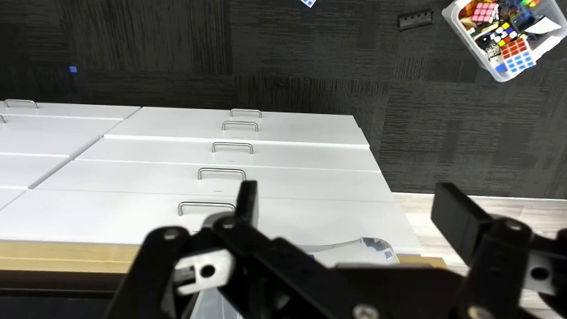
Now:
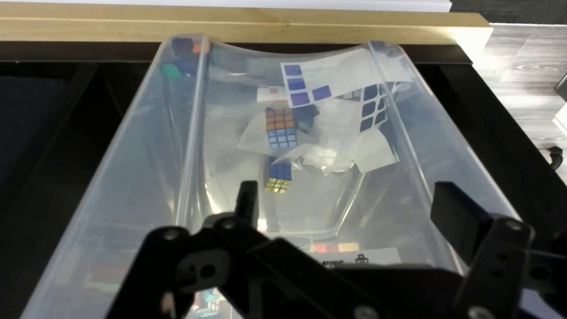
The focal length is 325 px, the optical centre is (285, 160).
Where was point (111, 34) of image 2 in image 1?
hidden
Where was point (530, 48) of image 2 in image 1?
[528, 216]
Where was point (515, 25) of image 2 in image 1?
[508, 198]
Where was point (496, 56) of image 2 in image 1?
hidden
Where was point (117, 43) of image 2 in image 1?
hidden
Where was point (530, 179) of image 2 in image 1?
out of view
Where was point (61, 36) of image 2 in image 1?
hidden
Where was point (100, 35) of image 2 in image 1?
hidden
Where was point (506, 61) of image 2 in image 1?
hidden
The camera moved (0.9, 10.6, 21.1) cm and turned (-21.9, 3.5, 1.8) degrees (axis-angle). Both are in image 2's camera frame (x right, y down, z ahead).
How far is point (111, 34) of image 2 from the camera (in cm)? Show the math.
Match in image 1: hidden, so can't triangulate
Depth ≈ 32.9 cm
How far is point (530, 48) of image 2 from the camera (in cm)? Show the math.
Match in image 1: (528, 216)
Lens distortion: small
Corrected for the turn = (528, 216) rotated by (21.9, -3.5, -1.8) degrees = (501, 83)
Parallax in y = 83 − 48 = 35 px
Pixels from centre = 83 − 160 = -77 px
Depth = (focal length × move down − pixels from centre × move ahead) / parallax = (325 × 10.6 − (-77) × 21.1) / 35 = (3445 − (-1624.7)) / 35 = 5069.7 / 35 = 144.8 cm
